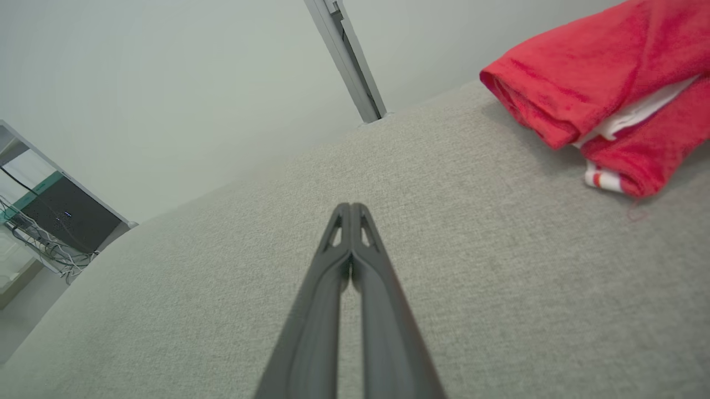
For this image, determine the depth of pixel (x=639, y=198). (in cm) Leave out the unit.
14.2
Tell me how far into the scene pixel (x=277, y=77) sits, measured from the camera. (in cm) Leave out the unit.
62.9
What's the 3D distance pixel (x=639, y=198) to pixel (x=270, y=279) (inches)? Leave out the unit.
9.7
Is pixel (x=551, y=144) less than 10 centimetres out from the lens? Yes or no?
No
